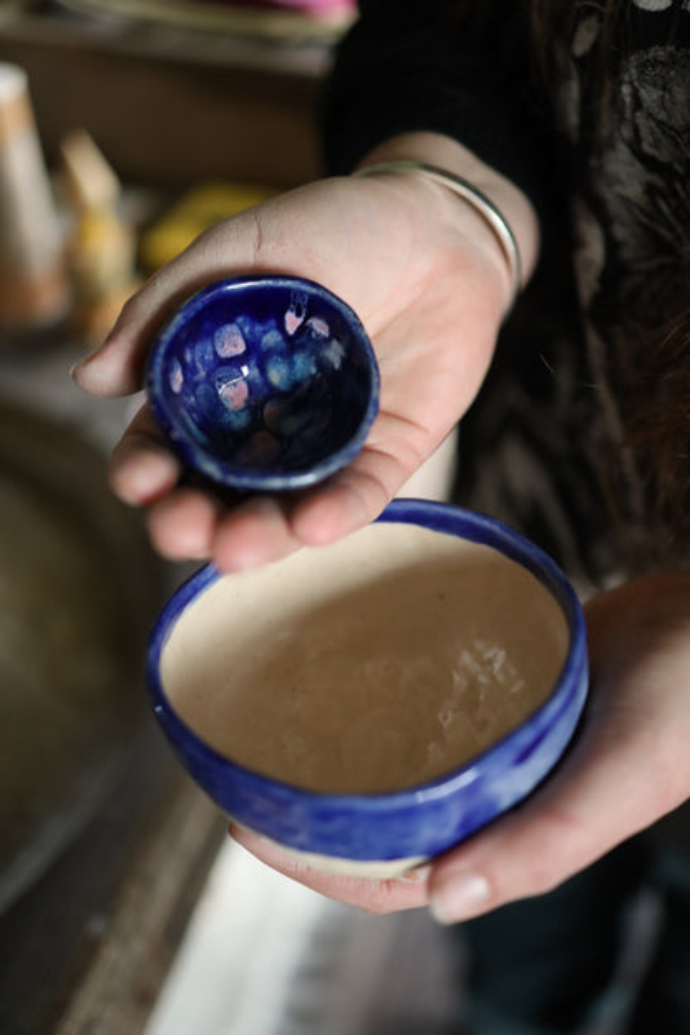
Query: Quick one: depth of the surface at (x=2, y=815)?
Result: ~570mm
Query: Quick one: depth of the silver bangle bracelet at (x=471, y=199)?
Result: ~499mm
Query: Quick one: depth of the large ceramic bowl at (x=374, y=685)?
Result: ~467mm
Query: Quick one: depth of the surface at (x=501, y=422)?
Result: ~604mm
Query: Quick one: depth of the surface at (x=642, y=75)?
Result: ~440mm
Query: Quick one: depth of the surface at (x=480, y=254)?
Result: ~497mm
